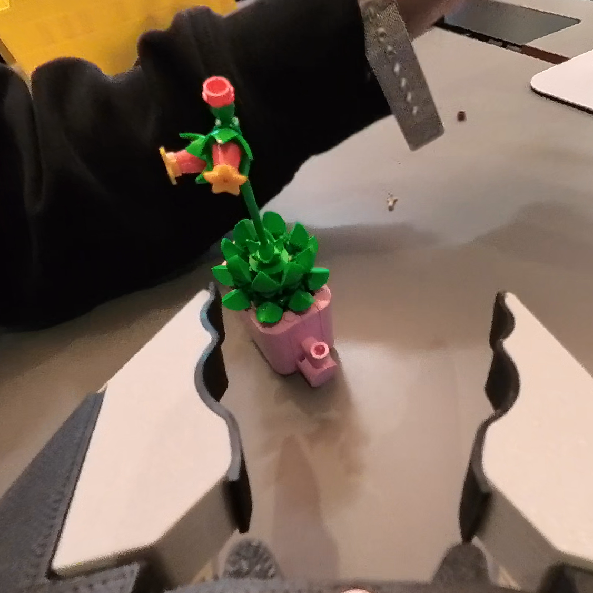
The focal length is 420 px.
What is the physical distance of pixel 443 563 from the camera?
0.057m

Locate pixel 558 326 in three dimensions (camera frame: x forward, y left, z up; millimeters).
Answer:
(198, -135, -16)

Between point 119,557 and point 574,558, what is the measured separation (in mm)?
64

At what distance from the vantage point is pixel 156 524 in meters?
0.065

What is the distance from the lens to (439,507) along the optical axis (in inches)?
6.09

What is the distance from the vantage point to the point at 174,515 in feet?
0.215

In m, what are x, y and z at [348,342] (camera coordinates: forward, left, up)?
(0.224, -0.030, -0.026)

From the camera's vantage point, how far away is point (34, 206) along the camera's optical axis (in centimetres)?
24.6

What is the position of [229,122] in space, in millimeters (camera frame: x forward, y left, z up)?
(140, 19, 52)

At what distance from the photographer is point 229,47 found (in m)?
0.221

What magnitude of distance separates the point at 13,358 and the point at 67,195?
0.105 m

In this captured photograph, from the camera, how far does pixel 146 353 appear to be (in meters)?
0.105

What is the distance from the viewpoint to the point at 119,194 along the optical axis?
0.249 meters

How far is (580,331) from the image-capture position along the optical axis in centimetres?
19.3
